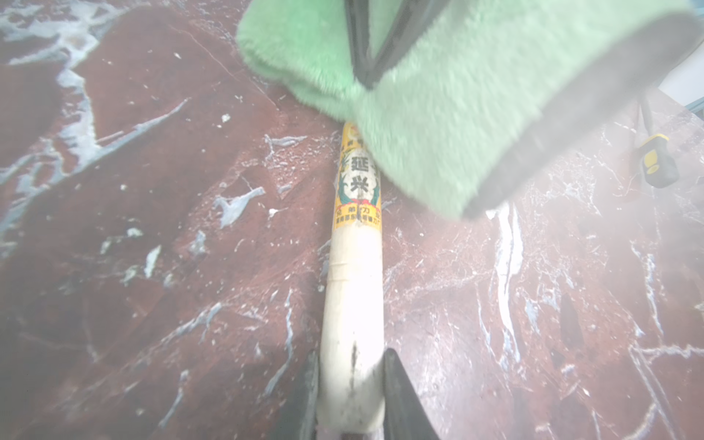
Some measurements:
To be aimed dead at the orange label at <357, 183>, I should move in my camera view up.
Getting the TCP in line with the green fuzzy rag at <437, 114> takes 3.2 centimeters right and 7.9 centimeters up.
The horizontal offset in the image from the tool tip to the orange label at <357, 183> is 0.3 centimeters right.
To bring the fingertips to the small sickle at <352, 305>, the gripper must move 0.0 centimeters right, 2.1 centimeters up and 0.5 centimeters forward.
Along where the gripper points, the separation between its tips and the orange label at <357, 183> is 4.5 centimeters.
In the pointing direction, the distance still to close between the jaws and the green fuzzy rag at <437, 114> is 3.4 centimeters.
